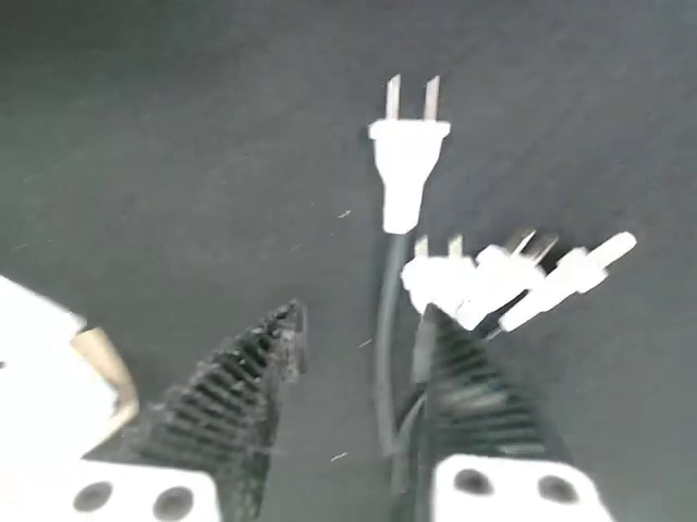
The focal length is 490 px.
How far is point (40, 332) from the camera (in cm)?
21.1
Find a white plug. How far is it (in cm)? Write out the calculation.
Position in the image: (407, 144)
Edge pixels: (373, 141), (436, 162)
Size in the image = √((436 − 373)² + (162 − 141)²) = 66 px
Real size ≈ 2.4 cm
Depth = focal length × real size / size in the image = 490 × 2.4 / 66 = 17.8 cm
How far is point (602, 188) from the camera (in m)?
0.187
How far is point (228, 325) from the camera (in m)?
0.217
